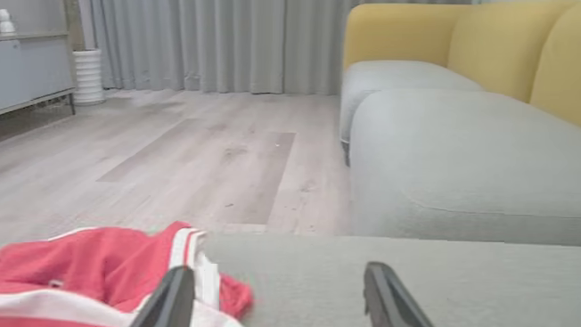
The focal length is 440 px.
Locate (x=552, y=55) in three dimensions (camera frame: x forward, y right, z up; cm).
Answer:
(150.4, 85.0, 34.6)

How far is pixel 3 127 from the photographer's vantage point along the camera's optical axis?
2.502 m

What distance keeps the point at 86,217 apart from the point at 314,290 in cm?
121.1

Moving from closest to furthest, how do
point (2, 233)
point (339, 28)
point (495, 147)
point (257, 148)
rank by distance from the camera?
1. point (495, 147)
2. point (2, 233)
3. point (257, 148)
4. point (339, 28)

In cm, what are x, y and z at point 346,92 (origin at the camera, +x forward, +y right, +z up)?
(214.8, 26.0, 32.7)

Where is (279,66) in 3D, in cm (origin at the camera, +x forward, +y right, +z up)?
(383.2, -9.7, 79.5)

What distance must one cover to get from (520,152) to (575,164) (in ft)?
0.301

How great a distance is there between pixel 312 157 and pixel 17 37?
1.676m

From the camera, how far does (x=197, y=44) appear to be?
383.6 cm

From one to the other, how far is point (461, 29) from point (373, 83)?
946mm

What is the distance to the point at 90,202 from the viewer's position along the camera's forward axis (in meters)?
1.486

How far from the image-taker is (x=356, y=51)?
9.552ft

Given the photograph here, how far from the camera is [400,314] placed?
0.278ft

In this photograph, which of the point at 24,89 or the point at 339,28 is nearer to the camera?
the point at 24,89

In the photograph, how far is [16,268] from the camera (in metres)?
0.270

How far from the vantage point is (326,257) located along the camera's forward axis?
43.0cm

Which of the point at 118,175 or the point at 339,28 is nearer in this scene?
the point at 118,175

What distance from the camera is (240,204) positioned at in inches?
59.47

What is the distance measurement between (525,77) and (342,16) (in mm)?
2238

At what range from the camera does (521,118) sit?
1.171m

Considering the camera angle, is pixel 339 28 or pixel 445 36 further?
pixel 339 28

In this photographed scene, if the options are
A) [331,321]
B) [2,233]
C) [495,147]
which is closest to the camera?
[331,321]

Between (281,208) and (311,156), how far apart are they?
64.6 centimetres
